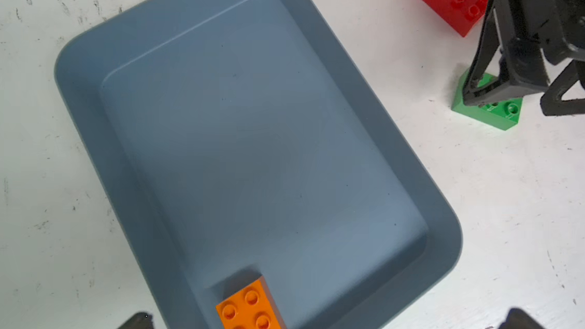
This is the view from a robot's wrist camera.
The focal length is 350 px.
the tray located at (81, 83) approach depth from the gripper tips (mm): 187
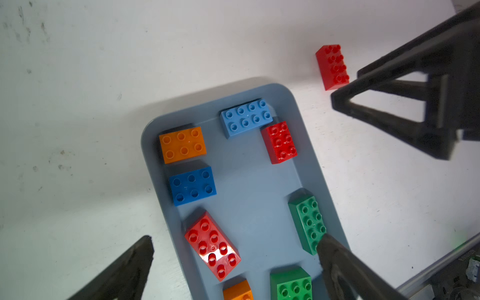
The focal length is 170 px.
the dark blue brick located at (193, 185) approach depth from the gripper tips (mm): 92
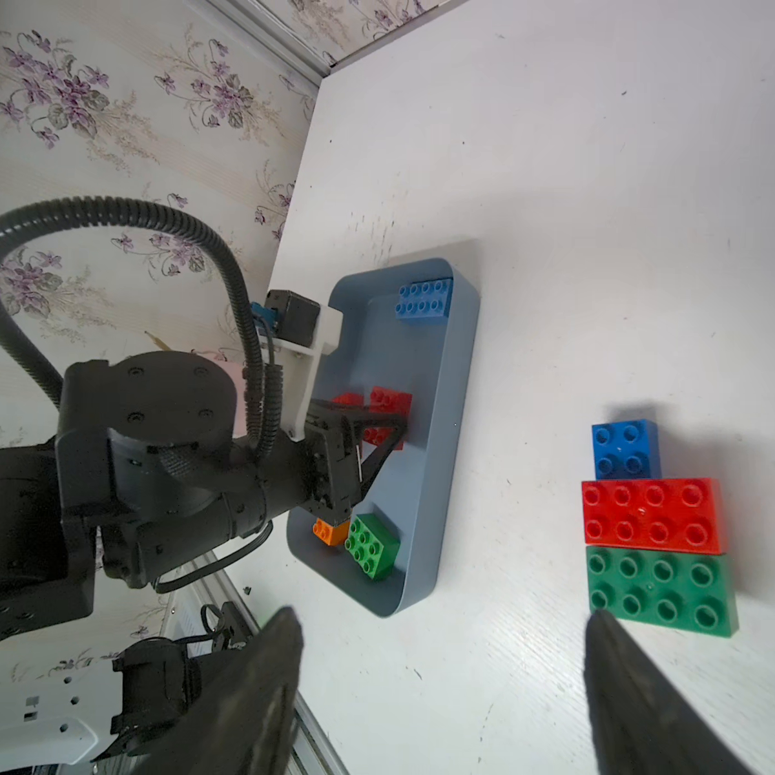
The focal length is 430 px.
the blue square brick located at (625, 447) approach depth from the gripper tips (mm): 146
